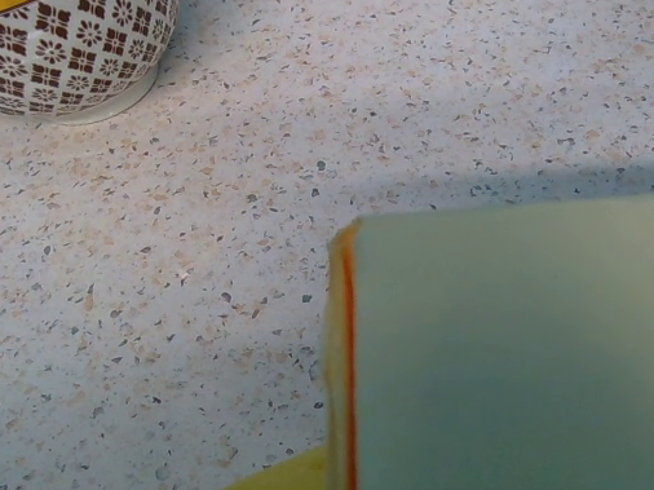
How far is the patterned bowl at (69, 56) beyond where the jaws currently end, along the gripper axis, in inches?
roughly 3.8 inches
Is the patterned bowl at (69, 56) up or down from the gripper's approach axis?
up
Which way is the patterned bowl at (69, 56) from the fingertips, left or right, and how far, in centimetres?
9.7 centimetres to the left
